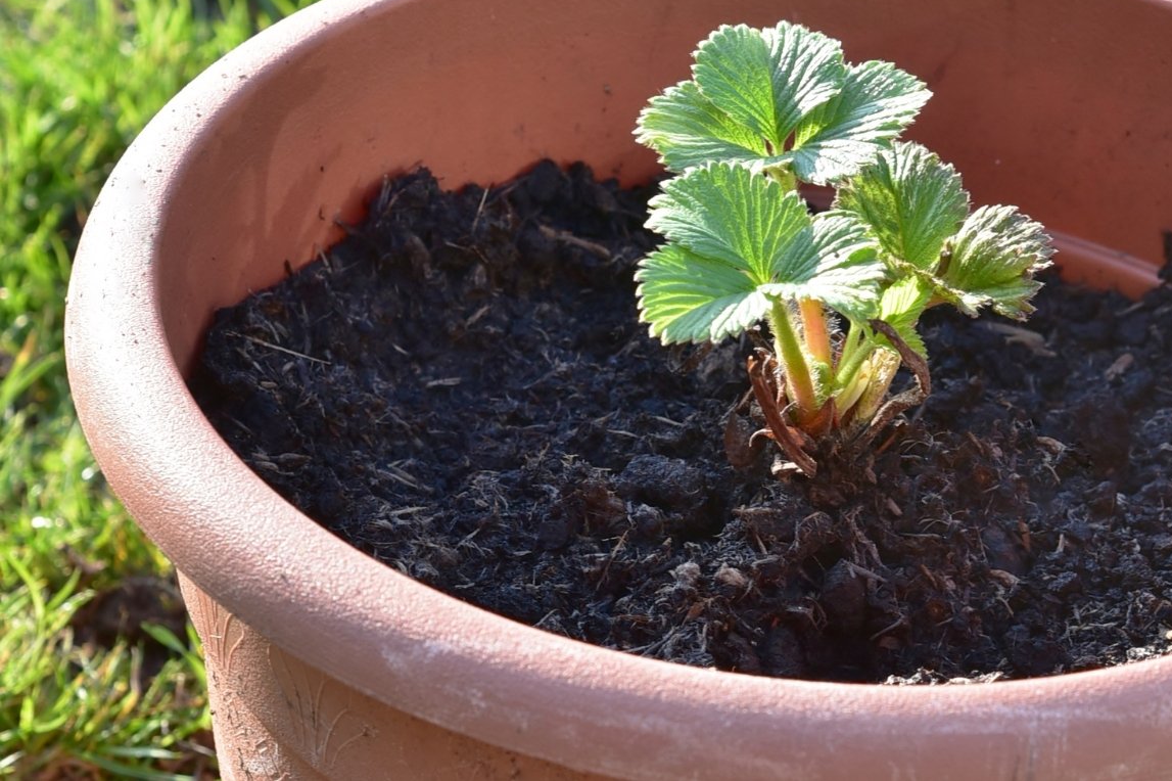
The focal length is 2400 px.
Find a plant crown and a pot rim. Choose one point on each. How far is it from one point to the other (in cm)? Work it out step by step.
Plant crown: at (833, 250), depth ≈ 56.9 cm
Pot rim: at (754, 707), depth ≈ 49.9 cm
Gap across the image ≈ 9.8 cm
Depth gap = 56.9 − 49.9 = 7.0 cm
Distance = √(gap across the image² + depth gap²) = √(9.8² + 7.0²) = 12.0 cm
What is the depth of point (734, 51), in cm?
61.4
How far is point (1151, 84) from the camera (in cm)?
72.6
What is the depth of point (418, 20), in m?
0.687
